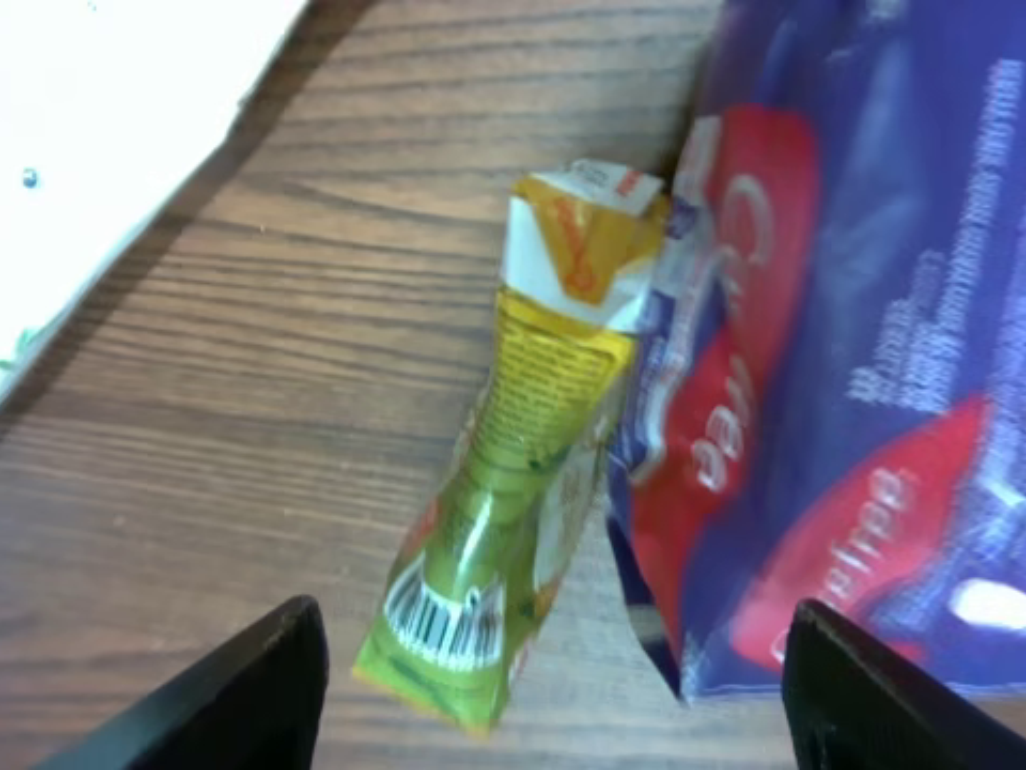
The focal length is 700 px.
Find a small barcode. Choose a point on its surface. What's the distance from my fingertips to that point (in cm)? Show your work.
Where the fingertips would meet: at (550, 636), depth ~ 9.5 cm
Small barcode: at (445, 629), depth ~ 15.8 cm
Forward = object depth - fingertip depth = 15.8 - 9.5 = 6.3 cm
Right of the fingertips ~ -2.4 cm
Down from the fingertips ~ 2.2 cm
Straight-line distance = sqrt(forward**2 + right**2 + down**2) = sqrt(6.3**2 + (-2.4)**2 + 2.2**2) = 7.1 cm
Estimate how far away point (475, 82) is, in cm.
18.2
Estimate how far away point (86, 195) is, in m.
0.177
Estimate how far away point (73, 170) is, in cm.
17.1
